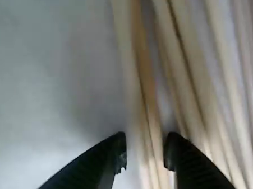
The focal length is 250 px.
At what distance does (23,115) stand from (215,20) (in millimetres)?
106

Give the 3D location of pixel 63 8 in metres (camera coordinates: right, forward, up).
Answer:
(-0.028, 0.117, 0.039)

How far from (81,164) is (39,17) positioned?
0.223ft

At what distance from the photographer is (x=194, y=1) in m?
0.124

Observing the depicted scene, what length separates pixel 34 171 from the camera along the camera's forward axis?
0.443ft

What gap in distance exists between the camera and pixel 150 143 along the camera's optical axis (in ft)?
0.430

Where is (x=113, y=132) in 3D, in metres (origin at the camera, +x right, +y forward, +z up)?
(-0.007, 0.134, -0.020)

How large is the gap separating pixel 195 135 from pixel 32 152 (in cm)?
8.6

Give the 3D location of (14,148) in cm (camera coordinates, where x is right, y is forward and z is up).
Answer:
(-5.7, 13.1, -2.7)

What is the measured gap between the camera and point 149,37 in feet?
0.410

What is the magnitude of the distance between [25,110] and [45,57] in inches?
1.14

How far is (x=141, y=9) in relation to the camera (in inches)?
4.74

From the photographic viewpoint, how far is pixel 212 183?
93 millimetres

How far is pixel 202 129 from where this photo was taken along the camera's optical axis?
134 mm

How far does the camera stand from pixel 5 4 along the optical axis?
11.5 cm

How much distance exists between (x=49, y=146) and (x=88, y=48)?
5.5 centimetres

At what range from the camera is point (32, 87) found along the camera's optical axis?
124 mm
